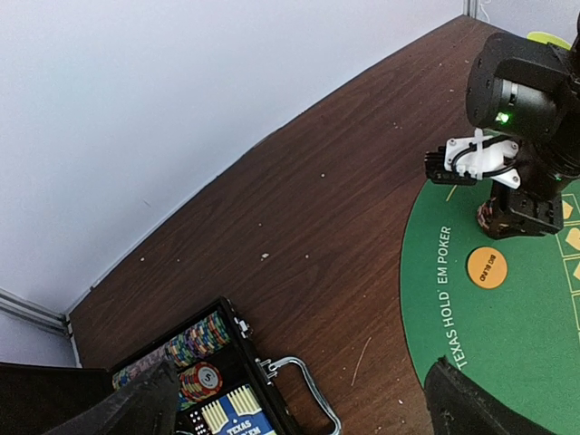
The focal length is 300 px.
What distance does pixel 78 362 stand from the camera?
39.0cm

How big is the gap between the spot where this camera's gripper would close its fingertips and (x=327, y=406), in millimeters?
226

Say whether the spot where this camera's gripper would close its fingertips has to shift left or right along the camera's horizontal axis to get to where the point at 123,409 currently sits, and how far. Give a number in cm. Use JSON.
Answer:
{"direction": "left", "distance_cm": 4.7}

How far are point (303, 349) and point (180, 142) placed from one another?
1.084 ft

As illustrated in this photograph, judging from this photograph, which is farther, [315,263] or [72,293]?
[72,293]

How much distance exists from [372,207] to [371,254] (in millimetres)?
65

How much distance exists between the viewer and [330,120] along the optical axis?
0.48 metres

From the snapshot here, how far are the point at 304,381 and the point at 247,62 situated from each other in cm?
42.3

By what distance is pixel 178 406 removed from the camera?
0.926 feet

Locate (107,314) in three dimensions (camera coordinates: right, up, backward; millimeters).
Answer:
(-307, -142, -410)

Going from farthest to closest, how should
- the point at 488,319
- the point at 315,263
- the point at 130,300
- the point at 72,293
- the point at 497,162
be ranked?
the point at 72,293 → the point at 130,300 → the point at 315,263 → the point at 488,319 → the point at 497,162

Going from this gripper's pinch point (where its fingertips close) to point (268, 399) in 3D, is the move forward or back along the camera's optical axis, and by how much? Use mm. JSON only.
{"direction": "forward", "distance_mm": 172}

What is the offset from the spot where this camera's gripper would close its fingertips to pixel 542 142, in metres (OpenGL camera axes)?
(0.171, 0.110, -0.069)

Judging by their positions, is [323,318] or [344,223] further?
[344,223]

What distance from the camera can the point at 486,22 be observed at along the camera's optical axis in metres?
0.58

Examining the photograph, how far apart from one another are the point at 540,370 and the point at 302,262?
12.07 inches

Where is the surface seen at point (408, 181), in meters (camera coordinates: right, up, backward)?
(0.144, 0.057, -0.383)

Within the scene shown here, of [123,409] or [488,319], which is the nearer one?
[123,409]

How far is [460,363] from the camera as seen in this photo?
26.0 centimetres

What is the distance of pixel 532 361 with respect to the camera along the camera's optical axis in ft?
0.77

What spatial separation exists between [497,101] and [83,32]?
0.41m

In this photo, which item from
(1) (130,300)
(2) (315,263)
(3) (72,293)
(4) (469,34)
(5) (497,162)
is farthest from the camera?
(4) (469,34)

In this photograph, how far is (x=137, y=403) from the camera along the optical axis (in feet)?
0.22

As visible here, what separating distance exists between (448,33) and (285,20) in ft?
1.32

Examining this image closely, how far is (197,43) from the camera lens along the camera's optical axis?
13.27 inches

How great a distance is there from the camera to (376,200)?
381 millimetres

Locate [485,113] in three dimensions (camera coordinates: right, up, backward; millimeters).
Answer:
(121, 72, -164)
